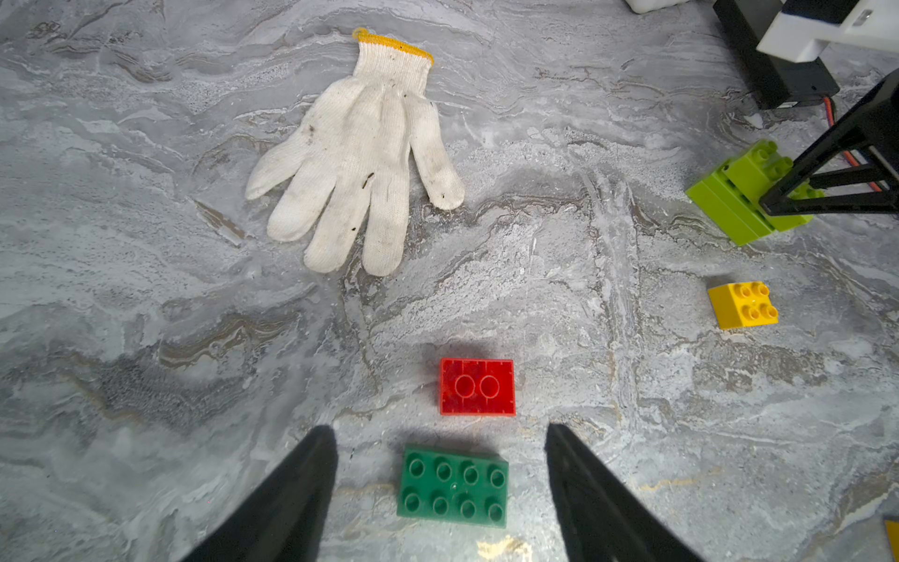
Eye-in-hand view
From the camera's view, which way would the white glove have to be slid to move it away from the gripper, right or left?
left
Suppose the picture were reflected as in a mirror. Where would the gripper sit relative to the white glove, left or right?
left
